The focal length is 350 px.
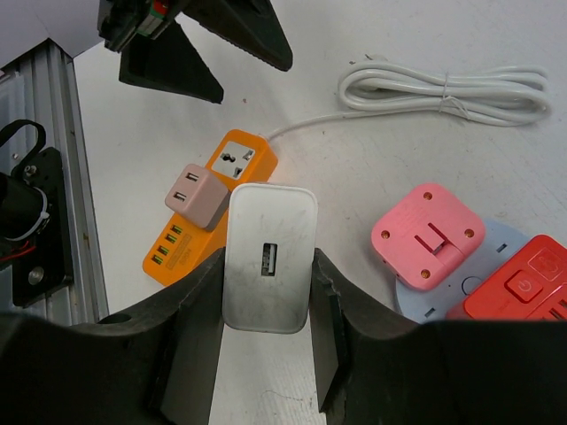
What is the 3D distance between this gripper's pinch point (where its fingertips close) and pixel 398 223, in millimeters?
124

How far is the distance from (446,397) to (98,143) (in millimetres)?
488

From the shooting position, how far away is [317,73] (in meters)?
0.375

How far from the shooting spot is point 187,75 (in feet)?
0.906

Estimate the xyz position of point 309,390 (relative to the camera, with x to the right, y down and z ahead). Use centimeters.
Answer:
(2.0, 13.1, 26.1)

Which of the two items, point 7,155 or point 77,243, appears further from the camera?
point 7,155

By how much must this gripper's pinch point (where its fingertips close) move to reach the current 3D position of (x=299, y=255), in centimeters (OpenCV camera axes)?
(1.2, -0.3, -2.6)

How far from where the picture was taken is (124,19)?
0.200m

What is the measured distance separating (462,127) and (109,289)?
0.370m

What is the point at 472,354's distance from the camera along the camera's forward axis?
3.1 cm

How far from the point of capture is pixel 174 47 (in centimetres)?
26.9

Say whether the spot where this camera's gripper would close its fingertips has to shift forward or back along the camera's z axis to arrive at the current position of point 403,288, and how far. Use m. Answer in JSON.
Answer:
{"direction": "forward", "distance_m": 0.091}

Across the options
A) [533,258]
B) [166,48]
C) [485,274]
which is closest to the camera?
[533,258]

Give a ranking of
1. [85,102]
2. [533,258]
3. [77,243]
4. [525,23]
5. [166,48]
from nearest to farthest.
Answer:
[533,258], [166,48], [525,23], [77,243], [85,102]

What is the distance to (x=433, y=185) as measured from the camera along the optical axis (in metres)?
0.241

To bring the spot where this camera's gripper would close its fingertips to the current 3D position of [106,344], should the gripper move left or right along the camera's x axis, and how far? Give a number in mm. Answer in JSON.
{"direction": "left", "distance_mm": 17}

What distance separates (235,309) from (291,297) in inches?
0.81

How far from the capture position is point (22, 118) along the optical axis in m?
0.505

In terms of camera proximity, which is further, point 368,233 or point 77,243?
point 77,243

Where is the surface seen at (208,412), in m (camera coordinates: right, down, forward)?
(-0.023, 0.059, 0.105)

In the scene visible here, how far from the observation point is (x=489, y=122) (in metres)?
0.295

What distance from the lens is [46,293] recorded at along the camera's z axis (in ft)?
1.184

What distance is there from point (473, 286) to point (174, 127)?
1.137 ft

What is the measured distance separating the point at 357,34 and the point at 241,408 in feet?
1.265

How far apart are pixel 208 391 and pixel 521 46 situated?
38.7 cm

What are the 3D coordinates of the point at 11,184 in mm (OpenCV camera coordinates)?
(-284, -35, 357)

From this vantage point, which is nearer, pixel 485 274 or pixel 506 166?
pixel 485 274
